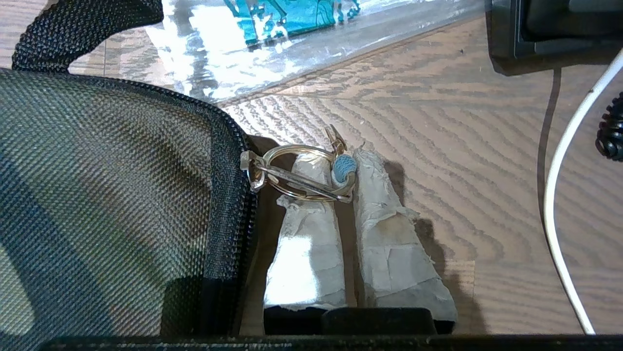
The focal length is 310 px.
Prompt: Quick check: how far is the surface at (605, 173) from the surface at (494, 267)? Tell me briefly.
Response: Best guess: 11.4 centimetres.

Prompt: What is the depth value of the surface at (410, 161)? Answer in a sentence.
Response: Its depth is about 27.4 centimetres.

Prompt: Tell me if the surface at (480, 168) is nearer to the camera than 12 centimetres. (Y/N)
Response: N

